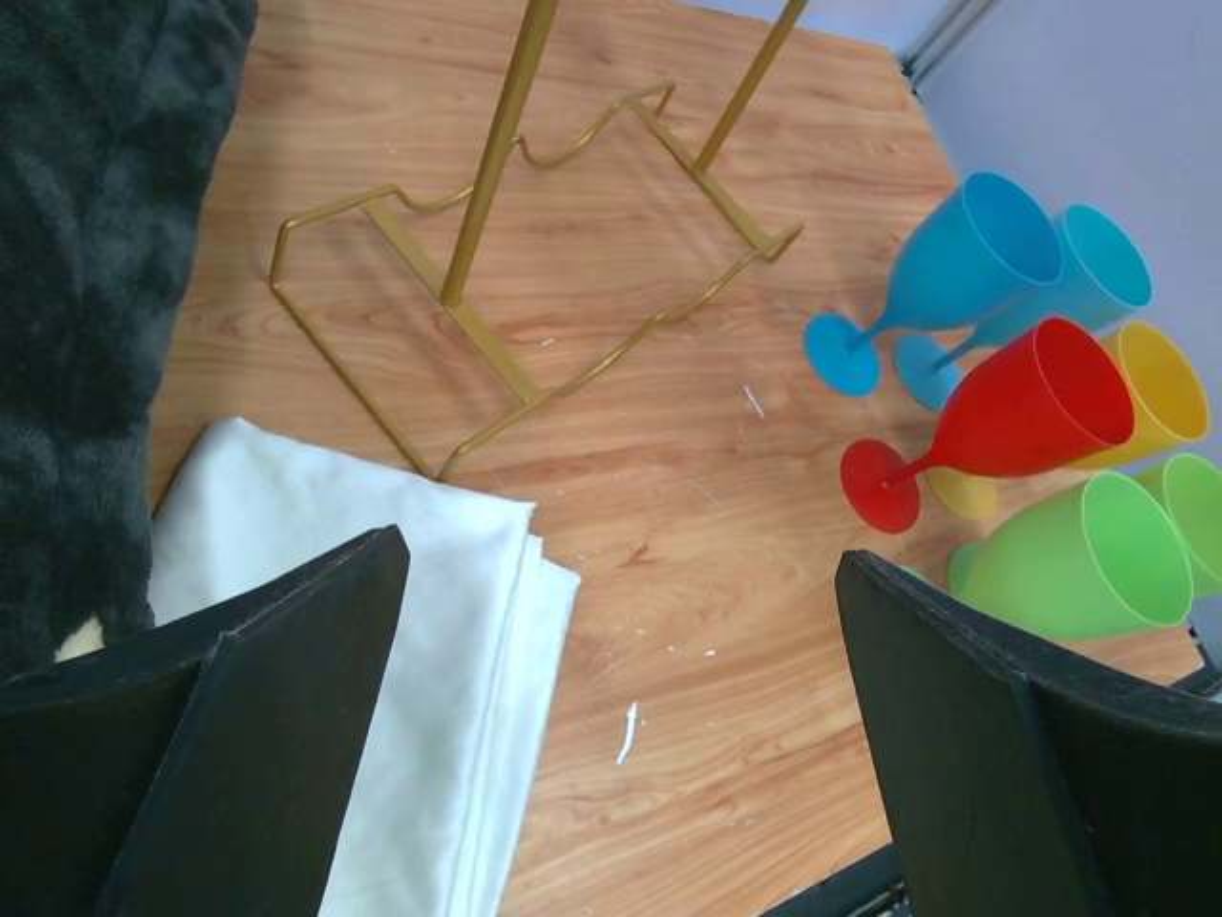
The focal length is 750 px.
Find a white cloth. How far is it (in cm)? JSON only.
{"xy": [260, 501], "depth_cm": 35.6}
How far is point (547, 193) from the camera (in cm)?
52.9
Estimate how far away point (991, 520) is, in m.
0.60
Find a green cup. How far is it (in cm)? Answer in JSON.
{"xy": [1093, 562], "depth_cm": 36.1}
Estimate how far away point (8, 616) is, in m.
0.19
